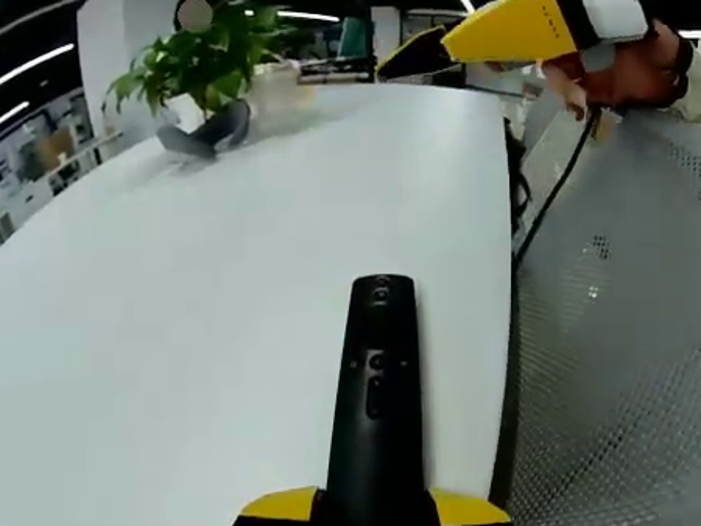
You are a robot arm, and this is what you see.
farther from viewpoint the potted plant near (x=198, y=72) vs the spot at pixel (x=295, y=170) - the potted plant near (x=198, y=72)
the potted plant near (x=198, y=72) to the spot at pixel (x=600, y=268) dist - 644 mm
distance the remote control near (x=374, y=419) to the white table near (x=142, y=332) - 182 mm
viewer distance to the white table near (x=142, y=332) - 199 mm
